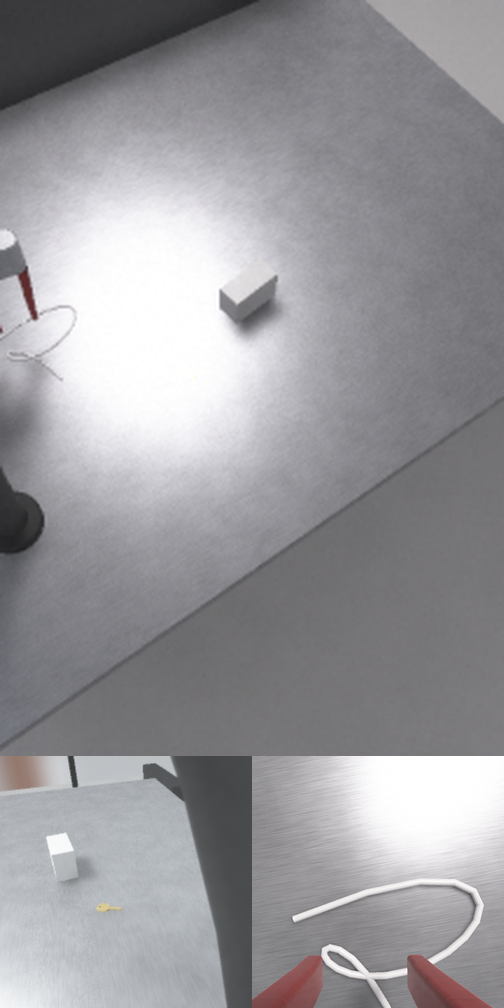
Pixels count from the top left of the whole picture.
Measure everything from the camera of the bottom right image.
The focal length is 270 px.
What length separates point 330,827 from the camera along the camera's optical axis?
227mm

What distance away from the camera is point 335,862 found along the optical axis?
0.227m

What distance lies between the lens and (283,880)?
22.4 cm

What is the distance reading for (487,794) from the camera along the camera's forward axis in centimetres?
23.4

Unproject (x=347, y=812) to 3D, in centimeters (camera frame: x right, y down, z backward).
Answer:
(-2.6, -5.9, -22.8)

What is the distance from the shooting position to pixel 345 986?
22.7 cm

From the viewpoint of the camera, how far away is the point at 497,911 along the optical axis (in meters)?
0.234

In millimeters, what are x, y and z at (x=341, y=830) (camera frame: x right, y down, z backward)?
(-31, -44, -227)

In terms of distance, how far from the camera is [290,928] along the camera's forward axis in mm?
224

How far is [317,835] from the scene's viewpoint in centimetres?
22.6

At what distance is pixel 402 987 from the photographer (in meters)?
0.229
